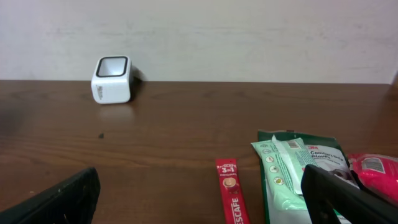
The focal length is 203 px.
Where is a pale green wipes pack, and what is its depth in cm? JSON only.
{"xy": [283, 168], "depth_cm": 28.1}
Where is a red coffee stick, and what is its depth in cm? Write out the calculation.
Position in the image: (230, 190)
Edges: (220, 194), (241, 190)
Span in the image = √((241 - 220)² + (194 - 190)²) = 21 px
Physical span ≈ 2.8 cm
Depth = focal length × physical span / span in the image = 203 × 2.8 / 21 = 27.1 cm
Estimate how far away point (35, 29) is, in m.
0.552
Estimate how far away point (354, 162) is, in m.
0.283
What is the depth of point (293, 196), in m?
0.248
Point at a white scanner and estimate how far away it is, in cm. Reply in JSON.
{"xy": [111, 79], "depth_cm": 46.8}
